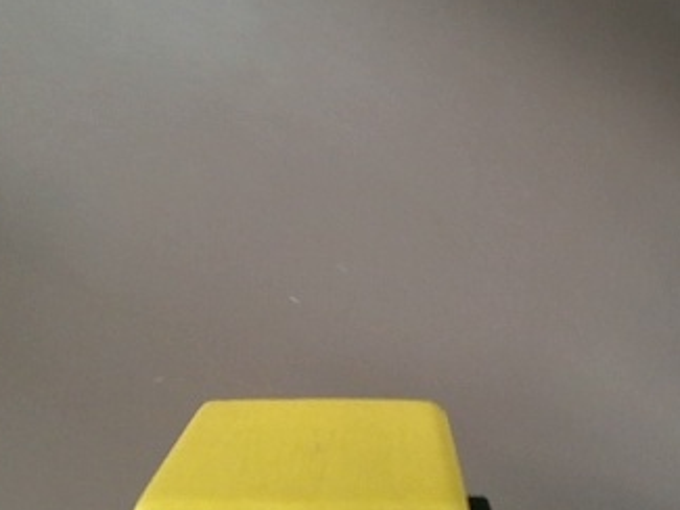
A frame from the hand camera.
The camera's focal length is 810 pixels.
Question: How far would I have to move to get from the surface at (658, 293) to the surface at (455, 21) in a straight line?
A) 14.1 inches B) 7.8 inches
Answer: B)

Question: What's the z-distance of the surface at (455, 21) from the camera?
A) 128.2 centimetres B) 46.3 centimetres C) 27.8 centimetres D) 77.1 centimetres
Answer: B)

